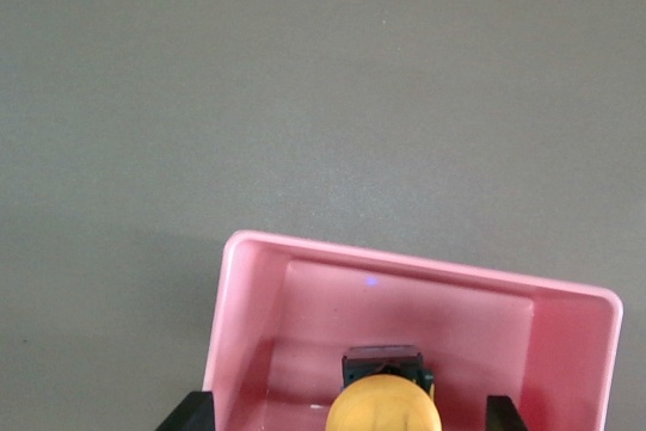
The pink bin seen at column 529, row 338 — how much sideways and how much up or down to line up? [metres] 0.085 to the right, 0.001 up
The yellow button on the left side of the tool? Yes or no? no
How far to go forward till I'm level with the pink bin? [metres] 0.069
